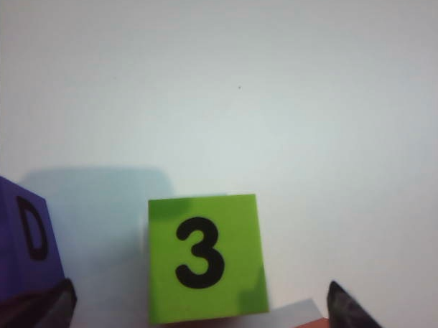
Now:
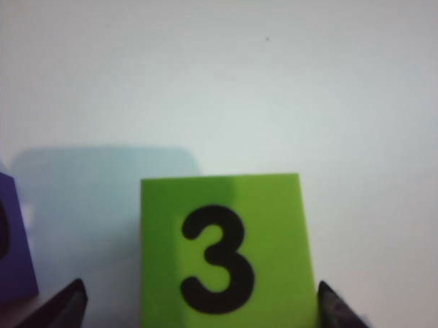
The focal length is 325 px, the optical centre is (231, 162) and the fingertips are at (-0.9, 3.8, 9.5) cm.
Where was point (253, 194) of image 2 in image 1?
[225, 209]
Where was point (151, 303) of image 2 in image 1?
[156, 282]
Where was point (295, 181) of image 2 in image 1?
[253, 200]
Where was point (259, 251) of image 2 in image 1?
[228, 248]
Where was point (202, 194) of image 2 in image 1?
[190, 210]
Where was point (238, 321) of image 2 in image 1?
[214, 294]
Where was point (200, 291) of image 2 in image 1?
[188, 274]
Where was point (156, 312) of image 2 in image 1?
[160, 288]
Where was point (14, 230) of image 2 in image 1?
[48, 239]
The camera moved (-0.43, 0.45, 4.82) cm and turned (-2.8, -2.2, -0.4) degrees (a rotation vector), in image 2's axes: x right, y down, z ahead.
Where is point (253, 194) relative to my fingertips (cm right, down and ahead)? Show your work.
Same point in image 1: (225, 209)
Lens distortion: small
Corrected for the turn = (225, 209) rotated by (2.8, 2.2, 0.4) degrees = (237, 193)
Disparity in x = 237 - 253 = -16 px
Pixels from centre = 237 - 231 = 6 px
Depth = (focal length * move right - pixels from centre * move ahead) / disparity = (325 * (-0.43) - 6 * 4.82) / (-16) = (-139.75 - 28.92) / (-16) = -168.67 / (-16) = 10.5 cm
Right of the camera = (x - centre x) * depth / focal length = (253 - 231) * 10.5 / 325 = 0.7 cm
Down from the camera = (y - centre y) * depth / focal length = (194 - 162) * 10.5 / 325 = 1.0 cm
Offset = (right, down, depth) - fingertips = (0.7, 1.0, 10.5) - (-0.9, 3.8, 9.5) = (1.6, -2.8, 1.0) cm
Between the fingers? no
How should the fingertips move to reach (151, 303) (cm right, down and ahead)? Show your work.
Same point in image 1: (156, 282)
Lens distortion: small
Corrected for the turn = (156, 282) rotated by (2.8, 2.2, 0.4) degrees = (169, 263)
Disparity in y = 263 - 303 = -40 px
Pixels from centre = 263 - 162 = 101 px
Depth = (focal length * move down - pixels from centre * move ahead) / disparity = (325 * 0.45 - 101 * 4.82) / (-40) = (146.25 - 486.82) / (-40) = -340.57 / (-40) = 8.5 cm
Right of the camera = (x - centre x) * depth / focal length = (151 - 231) * 8.5 / 325 = -2.1 cm
Down from the camera = (y - centre y) * depth / focal length = (303 - 162) * 8.5 / 325 = 3.7 cm
Offset = (right, down, depth) - fingertips = (-2.1, 3.7, 8.5) - (-0.9, 3.8, 9.5) = (-1.2, -0.1, -1.0) cm
Between the fingers? yes
